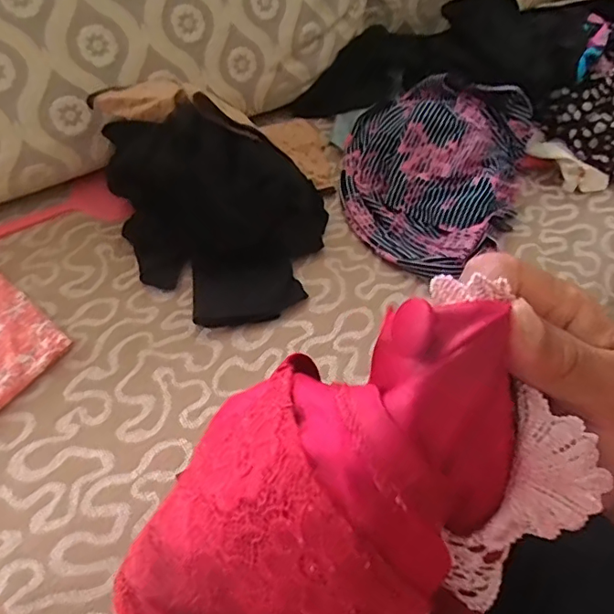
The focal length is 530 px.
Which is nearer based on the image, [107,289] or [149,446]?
[149,446]

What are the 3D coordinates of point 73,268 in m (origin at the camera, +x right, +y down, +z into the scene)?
(-0.272, -0.045, 0.623)

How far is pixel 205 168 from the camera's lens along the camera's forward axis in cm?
59.3

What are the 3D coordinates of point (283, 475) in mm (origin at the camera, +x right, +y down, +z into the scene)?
(-7, 53, 169)

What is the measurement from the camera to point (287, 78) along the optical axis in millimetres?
783

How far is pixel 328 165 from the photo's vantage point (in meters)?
0.75

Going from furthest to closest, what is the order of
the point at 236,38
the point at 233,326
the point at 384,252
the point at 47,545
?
the point at 236,38, the point at 384,252, the point at 233,326, the point at 47,545

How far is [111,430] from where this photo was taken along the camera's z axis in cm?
50.6

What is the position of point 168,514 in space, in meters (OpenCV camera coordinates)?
(-0.051, 0.076, 0.196)

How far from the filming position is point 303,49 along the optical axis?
779 millimetres

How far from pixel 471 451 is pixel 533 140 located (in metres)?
0.72

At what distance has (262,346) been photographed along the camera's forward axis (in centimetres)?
56.2

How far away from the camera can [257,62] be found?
74.1 centimetres

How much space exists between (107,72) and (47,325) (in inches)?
12.64

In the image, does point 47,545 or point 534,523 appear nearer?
point 534,523

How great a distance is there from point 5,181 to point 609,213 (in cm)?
78.2

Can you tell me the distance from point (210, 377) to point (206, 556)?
36.7 centimetres

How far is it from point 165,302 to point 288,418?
0.45 metres

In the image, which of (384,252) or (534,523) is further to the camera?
(384,252)

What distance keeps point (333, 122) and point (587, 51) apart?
1.175 ft

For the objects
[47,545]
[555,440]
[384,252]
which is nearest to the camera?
[555,440]

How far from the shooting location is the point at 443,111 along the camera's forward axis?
2.236 ft

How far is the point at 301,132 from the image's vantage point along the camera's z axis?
0.74 m
